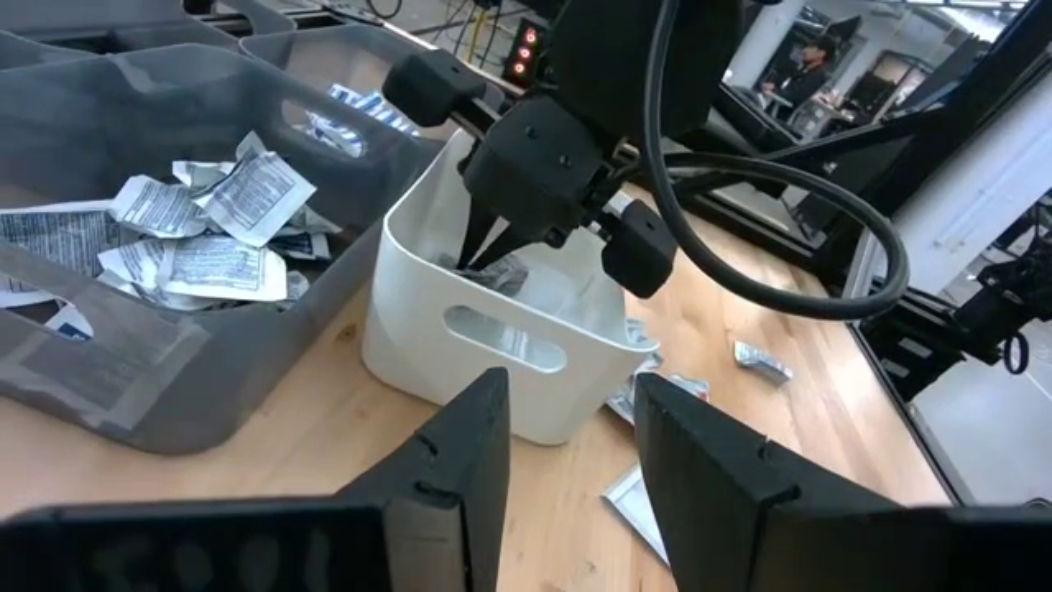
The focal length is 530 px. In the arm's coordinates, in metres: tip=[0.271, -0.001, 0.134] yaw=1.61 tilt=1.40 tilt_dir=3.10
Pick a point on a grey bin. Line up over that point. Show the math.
Grey bin: pixel (101, 369)
Where the gripper would land: below the image
Gap right in the image ≈ -0.122 m
Gap up in the image ≈ 0.051 m
Image right, in the arm's axes = (cos(yaw), sin(yaw)) = (cos(1.61), sin(1.61)) = (-0.039, 0.999)
Image up, in the arm's axes = (-sin(yaw), cos(yaw)) = (-0.999, -0.039)
Move = gap right × image right + gap up × image up = -0.122 × (-0.039, 0.999) + 0.051 × (-0.999, -0.039) = (-0.046, -0.124) m
New position = tip + move = (0.271, -0.001) + (-0.046, -0.124) = (0.225, -0.125) m
Length of the move = √((-0.046)² + (-0.124)²) = 0.132 m
Lined up already (within 0.02 m)? 0.132 ≥ 0.02, so no
